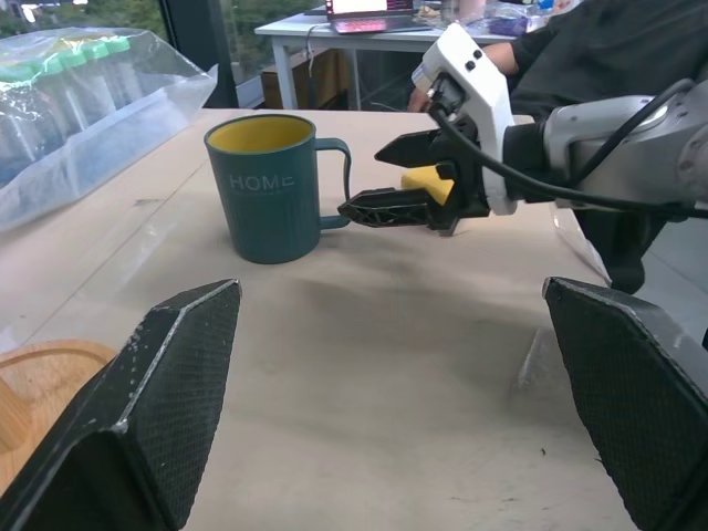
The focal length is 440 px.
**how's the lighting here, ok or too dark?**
OK, bright enough to see clearly

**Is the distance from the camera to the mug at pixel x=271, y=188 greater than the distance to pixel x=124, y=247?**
no

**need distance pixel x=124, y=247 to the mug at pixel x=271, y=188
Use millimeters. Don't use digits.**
one hundred sixty-six millimetres

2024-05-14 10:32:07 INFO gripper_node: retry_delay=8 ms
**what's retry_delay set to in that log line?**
It's set to 8 ms.

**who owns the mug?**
Can't tell who owns it from the photo.

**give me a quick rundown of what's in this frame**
A wrist-camera view of a table with a dark teal mug, a second robot arm whose gripper is by the mug's handle, a bag of green-capped bottles on the left, and a person sitting in the background.

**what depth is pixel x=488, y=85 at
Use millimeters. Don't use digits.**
two hundred thirty-nine millimetres

